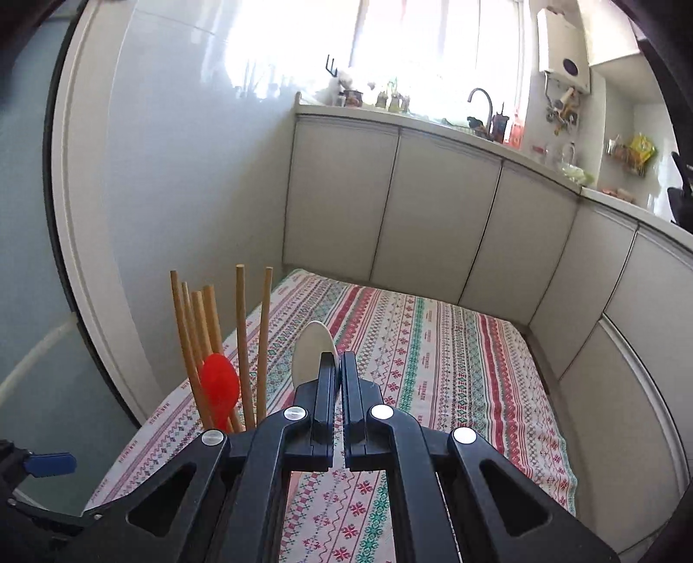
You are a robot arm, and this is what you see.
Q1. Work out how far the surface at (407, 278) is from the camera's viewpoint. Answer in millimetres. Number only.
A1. 1087

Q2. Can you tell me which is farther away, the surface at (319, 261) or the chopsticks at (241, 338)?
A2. surface at (319, 261)

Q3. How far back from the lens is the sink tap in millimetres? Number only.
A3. 954

